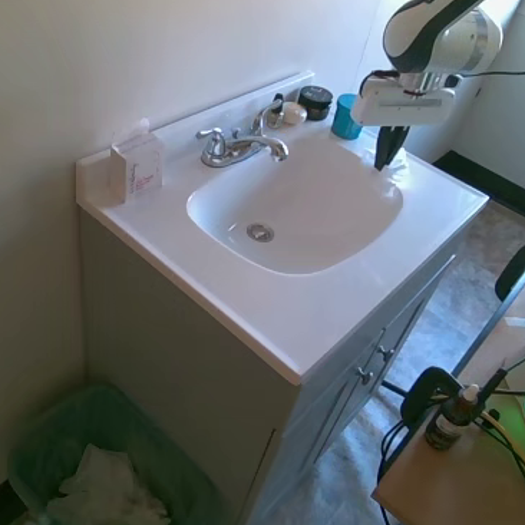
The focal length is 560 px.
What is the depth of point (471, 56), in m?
0.827
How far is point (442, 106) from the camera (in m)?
1.023
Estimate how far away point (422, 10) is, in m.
0.779
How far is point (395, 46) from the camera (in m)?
0.819
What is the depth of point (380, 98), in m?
0.967
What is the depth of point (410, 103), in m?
0.997
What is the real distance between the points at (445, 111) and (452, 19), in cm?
30.5
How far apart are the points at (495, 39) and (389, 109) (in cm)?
20.3
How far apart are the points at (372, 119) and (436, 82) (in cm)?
12.0
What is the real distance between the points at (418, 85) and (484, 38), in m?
0.141
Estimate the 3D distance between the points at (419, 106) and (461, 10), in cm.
28.0
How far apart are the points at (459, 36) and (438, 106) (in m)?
0.224
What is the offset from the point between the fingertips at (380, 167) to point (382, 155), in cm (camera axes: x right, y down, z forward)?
-0.7, -1.7, -3.2
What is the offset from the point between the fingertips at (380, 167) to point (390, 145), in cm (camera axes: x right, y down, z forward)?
0.7, -3.5, -4.1
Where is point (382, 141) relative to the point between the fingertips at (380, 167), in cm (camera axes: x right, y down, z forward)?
-1.0, -4.2, -4.4
